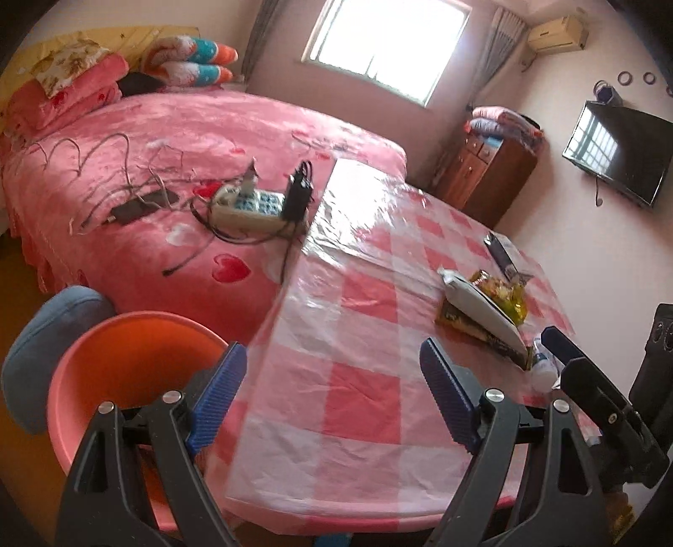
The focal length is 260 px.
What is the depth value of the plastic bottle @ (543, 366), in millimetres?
208mm.
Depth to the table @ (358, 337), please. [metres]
0.204m.
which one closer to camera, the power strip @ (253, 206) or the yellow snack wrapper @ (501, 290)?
The yellow snack wrapper.
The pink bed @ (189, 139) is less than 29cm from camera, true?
No.
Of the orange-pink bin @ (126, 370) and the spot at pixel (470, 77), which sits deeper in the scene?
The spot at pixel (470, 77).
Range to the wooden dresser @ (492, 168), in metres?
1.368m.
